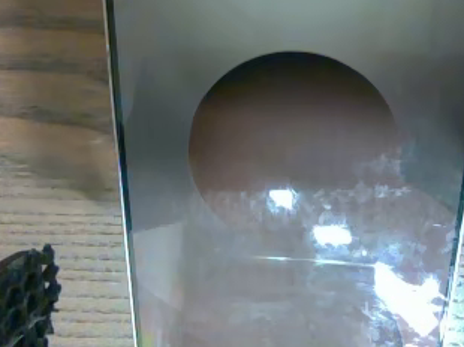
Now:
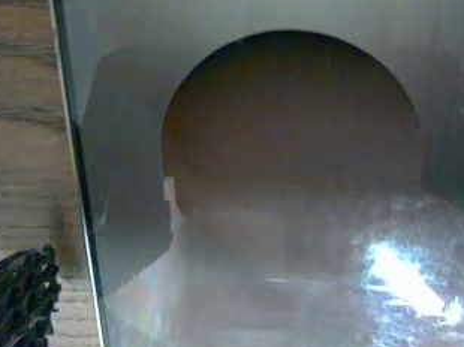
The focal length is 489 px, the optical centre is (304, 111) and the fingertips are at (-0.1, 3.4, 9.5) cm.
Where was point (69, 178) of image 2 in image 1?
[111, 171]
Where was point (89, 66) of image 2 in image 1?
[133, 78]
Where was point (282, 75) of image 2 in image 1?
[287, 88]
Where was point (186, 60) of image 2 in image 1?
[211, 75]
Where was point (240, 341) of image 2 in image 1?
[250, 312]
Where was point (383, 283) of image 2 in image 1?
[371, 261]
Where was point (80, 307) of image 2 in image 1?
[114, 286]
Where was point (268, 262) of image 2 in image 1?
[272, 242]
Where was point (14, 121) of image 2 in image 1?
[66, 125]
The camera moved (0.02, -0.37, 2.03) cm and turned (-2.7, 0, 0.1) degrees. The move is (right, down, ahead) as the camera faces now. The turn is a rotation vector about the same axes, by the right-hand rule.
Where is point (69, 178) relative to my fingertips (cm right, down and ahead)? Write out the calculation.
In image 1: (111, 171)
Lens distortion: small
With the camera's turn undone = (111, 171) rotated by (2.7, 0, -0.1) degrees = (112, 148)
Shift in x = 112 − 69 = 43 px
Pixels from centre = 112 − 304 = -192 px
Depth = (focal length × move right − pixels from centre × move ahead) / shift = (489 × 0.02 − (-192) × 2.03) / 43 = (9.78 − (-389.76)) / 43 = 399.54 / 43 = 9.3 cm
Right of the camera = (x − centre x) × depth / focal length = (69 − 304) × 9.3 / 489 = -4.5 cm
Down from the camera = (y − centre y) × depth / focal length = (178 − 111) × 9.3 / 489 = 1.3 cm
From the fingertips = (right, down, depth) − fingertips = (-4.5, 1.3, 9.3) − (-0.1, 3.4, 9.5) = (-4.4, -2.1, -0.2) cm
Between the fingers? no
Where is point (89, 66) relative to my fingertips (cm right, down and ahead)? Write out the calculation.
In image 1: (133, 78)
Lens distortion: small
With the camera's turn undone = (133, 78) rotated by (2.7, 0, -0.1) degrees = (132, 55)
Shift in x = 132 − 89 = 43 px
Pixels from centre = 132 − 304 = -172 px
Depth = (focal length × move right − pixels from centre × move ahead) / shift = (489 × 0.02 − (-172) × 2.03) / 43 = (9.78 − (-349.16)) / 43 = 358.94 / 43 = 8.3 cm
Right of the camera = (x − centre x) × depth / focal length = (89 − 304) × 8.3 / 489 = -3.6 cm
Down from the camera = (y − centre y) × depth / focal length = (66 − 111) × 8.3 / 489 = -0.8 cm
From the fingertips = (right, down, depth) − fingertips = (-3.6, -0.8, 8.3) − (-0.1, 3.4, 9.5) = (-3.5, -4.2, -1.2) cm
Between the fingers? no
